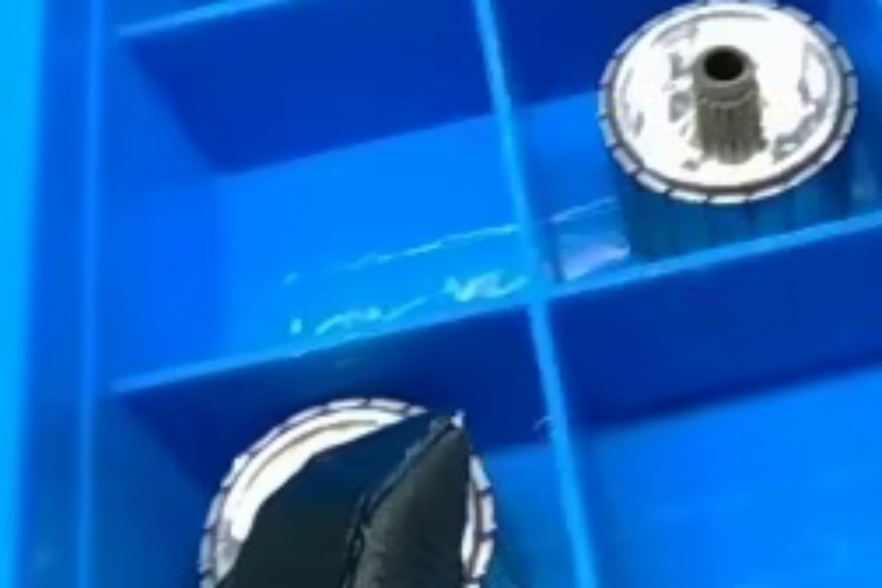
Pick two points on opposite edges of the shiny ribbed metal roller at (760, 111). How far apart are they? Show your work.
Actual size ≈ 3.3 cm
Opposite edges: (608, 144), (855, 91)
Size in pixels = √((855 - 608)² + (144 - 91)²) = 253 px
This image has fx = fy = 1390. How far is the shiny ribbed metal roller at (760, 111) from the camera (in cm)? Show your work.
Depth = focal length · actual size / size in pixels = 1390 · 3.3 / 253 = 18.1 cm
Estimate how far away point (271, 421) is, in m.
0.167
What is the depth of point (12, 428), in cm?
13.7
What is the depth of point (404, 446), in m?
0.095
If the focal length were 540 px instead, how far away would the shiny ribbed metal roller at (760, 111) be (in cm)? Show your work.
Depth = focal length · actual size / size in pixels = 540 · 3.3 / 253 = 7.0 cm
